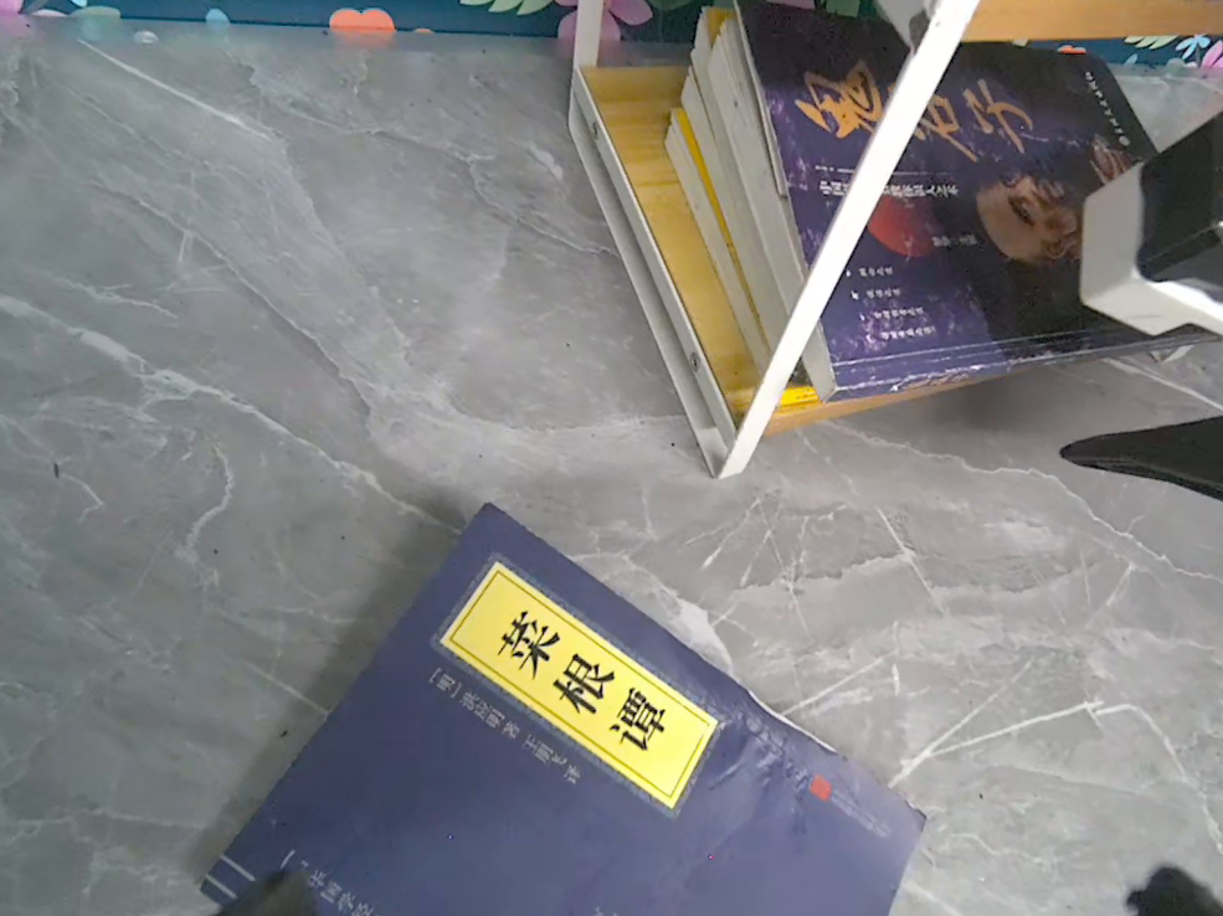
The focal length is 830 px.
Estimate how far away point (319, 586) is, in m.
0.289
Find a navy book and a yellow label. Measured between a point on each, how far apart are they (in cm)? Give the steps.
Navy book: pixel (607, 871), depth ~ 25.8 cm
Yellow label: pixel (632, 721), depth ~ 27.6 cm
Offset across the image ~ 3.8 cm
Depth offset = 27.6 - 25.8 = 1.8 cm
Total distance = sqrt(offset across the image**2 + depth offset**2) = sqrt(3.8**2 + 1.8**2) = 4.2 cm
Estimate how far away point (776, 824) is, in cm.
27.6
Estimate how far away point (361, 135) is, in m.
0.394
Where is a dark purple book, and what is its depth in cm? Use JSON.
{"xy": [955, 302], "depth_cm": 31.4}
